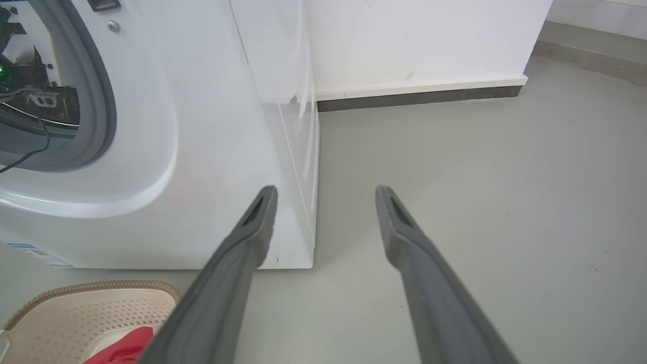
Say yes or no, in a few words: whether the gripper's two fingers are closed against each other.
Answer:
No, they are apart.
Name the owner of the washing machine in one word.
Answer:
I can't tell who owns the washing machine from a photo.
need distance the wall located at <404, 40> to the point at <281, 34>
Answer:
roughly 21.1 inches
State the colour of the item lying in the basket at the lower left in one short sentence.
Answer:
The item in the basket is red.
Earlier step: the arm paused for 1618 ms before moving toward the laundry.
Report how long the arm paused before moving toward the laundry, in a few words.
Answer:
1618 ms
